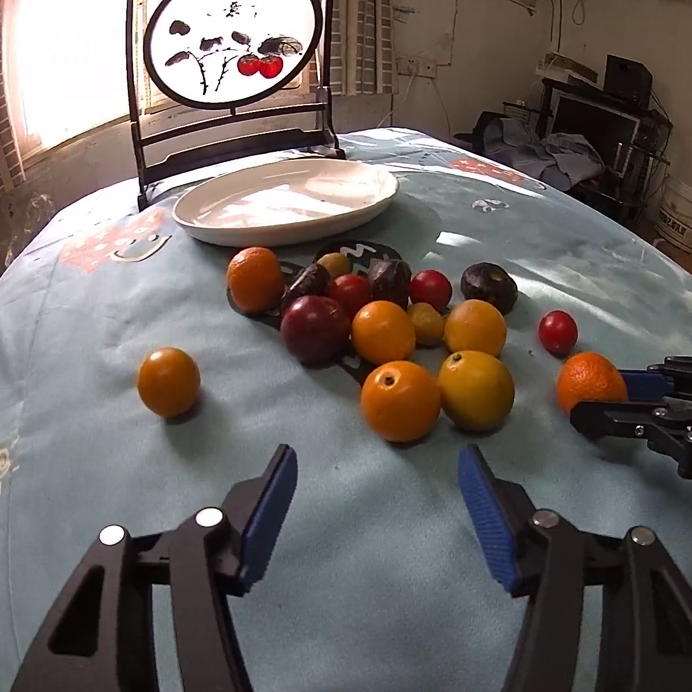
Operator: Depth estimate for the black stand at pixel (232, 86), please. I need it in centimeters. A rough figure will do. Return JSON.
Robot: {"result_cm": 41}
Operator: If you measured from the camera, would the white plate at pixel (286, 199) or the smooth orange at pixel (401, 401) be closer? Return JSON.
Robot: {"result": "smooth orange"}
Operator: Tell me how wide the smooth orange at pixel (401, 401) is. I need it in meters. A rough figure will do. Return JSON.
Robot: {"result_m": 0.04}
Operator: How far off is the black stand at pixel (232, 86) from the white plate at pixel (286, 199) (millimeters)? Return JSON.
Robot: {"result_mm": 295}
